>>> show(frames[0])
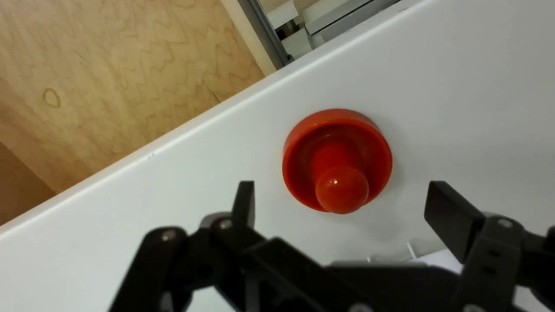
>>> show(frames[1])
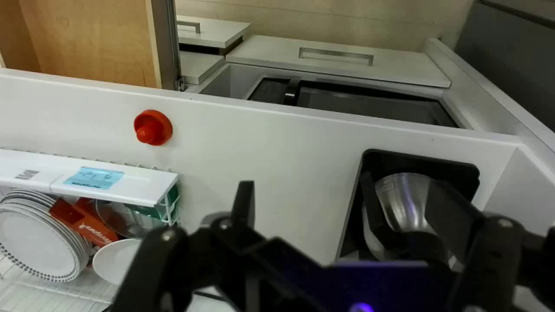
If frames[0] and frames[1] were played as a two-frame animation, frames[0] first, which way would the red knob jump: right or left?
left
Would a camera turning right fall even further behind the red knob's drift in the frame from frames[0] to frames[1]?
yes
